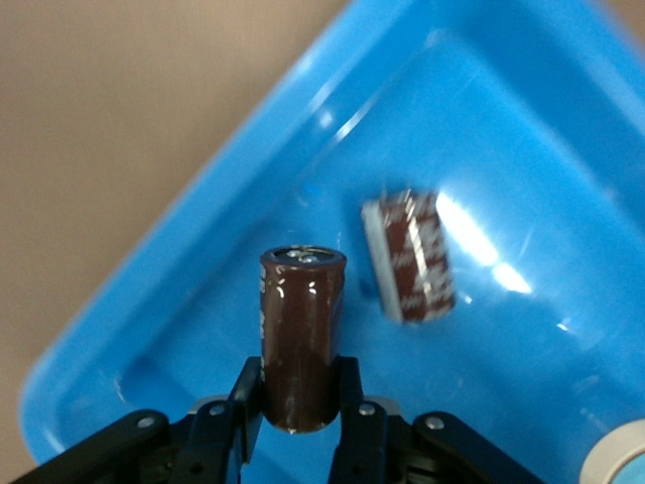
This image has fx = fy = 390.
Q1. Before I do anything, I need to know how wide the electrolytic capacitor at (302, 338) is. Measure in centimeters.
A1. That'd be about 2.4 cm.

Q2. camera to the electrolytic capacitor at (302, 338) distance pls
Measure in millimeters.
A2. About 122 mm.

